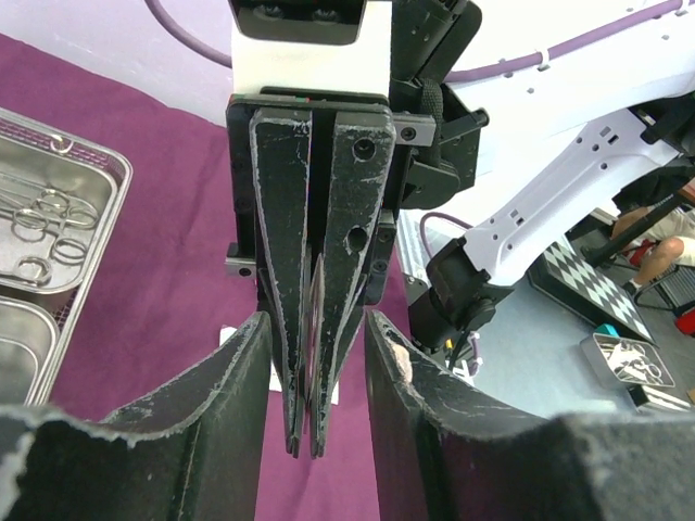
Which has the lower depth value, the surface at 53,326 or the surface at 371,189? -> the surface at 371,189
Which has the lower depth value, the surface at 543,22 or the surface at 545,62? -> the surface at 545,62
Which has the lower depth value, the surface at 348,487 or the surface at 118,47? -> the surface at 348,487
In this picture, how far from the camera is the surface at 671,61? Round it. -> 32 cm
